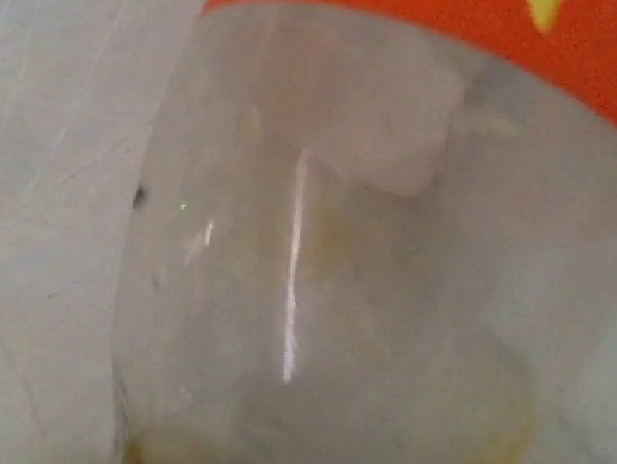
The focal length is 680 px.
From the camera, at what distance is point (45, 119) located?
11.3 centimetres

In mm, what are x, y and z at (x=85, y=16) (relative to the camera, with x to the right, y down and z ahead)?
(-40, -38, 118)

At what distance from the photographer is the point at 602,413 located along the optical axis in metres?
0.110

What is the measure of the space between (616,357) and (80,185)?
9.2cm

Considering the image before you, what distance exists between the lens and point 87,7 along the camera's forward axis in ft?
0.389

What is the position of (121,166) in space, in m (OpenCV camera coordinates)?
(-0.032, -0.011, 0.112)

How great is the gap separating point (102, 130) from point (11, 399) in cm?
4.6

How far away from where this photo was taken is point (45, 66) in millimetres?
115

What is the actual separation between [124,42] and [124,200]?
2.9cm

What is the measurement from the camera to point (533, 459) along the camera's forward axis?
0.352 feet

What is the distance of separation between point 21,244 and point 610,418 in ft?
0.324

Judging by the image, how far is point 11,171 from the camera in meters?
0.110

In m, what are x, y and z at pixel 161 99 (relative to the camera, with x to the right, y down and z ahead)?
(-0.025, -0.023, 0.115)

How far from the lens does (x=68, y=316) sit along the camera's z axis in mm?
106

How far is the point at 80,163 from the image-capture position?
11.2 centimetres

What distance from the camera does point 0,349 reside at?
103 millimetres
